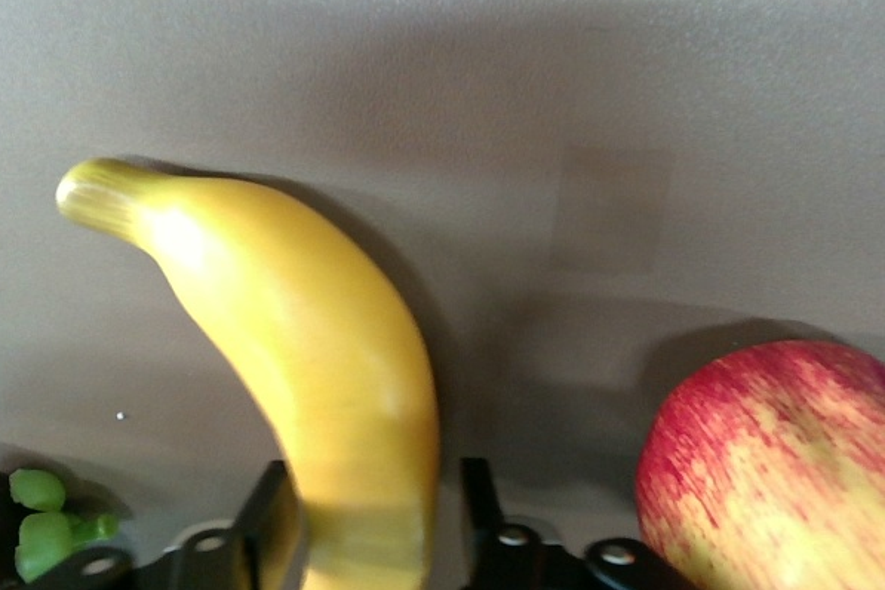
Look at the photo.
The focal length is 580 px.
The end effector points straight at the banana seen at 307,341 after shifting 0.01 meters left and 0.05 meters up.
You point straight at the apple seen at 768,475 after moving 0.07 meters right and 0.03 meters up.
